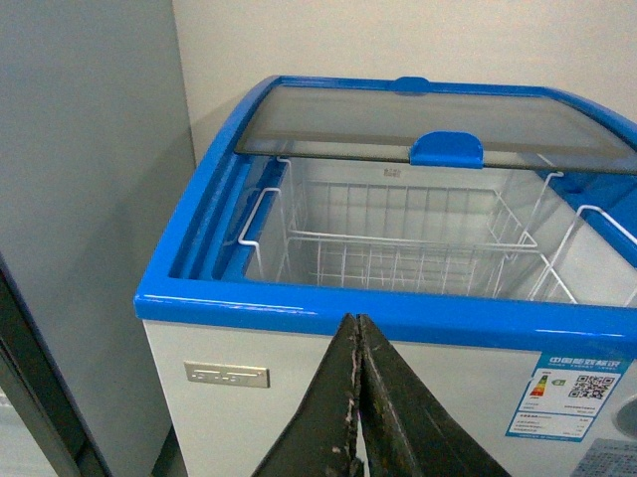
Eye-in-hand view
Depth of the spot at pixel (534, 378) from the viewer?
28.5 cm.
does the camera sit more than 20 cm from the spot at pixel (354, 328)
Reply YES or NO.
NO.
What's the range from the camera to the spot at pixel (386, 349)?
8.3 cm.
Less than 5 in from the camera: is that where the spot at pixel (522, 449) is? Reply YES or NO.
NO.
